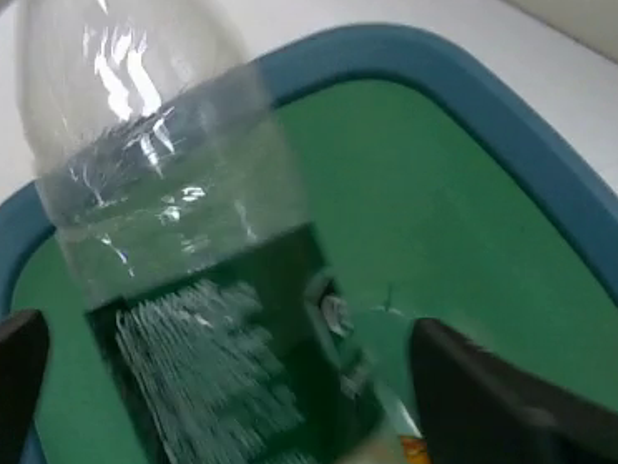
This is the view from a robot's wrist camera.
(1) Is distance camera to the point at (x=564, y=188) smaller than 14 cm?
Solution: No
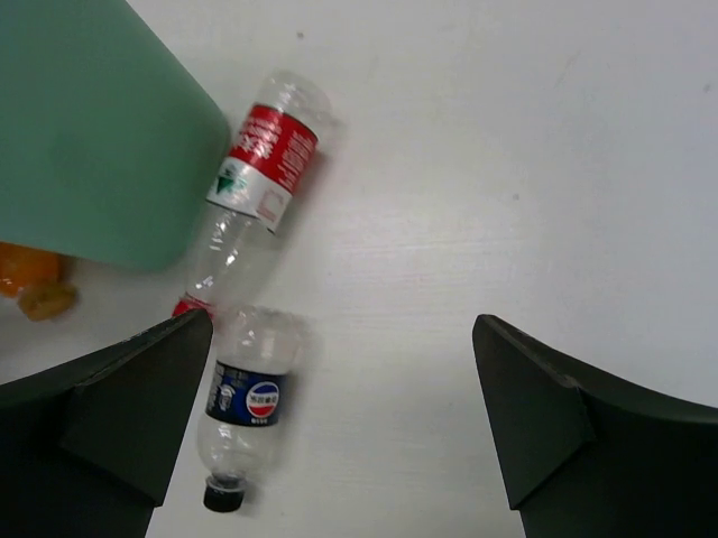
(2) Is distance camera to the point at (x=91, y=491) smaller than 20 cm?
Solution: Yes
